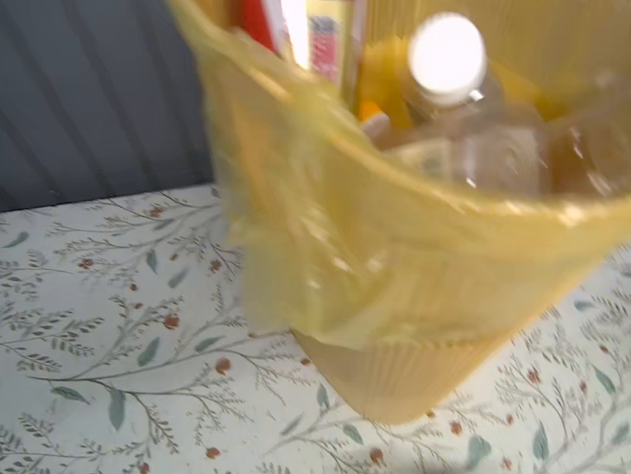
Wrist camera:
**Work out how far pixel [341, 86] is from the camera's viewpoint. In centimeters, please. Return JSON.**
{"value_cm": 21.0}

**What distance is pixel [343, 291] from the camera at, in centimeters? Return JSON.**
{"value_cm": 13.7}

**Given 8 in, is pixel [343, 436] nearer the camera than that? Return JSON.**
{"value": false}

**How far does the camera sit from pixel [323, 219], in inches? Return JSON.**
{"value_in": 4.8}

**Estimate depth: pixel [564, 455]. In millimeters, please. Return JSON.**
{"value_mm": 325}

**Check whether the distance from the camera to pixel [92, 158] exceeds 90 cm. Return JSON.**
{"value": false}

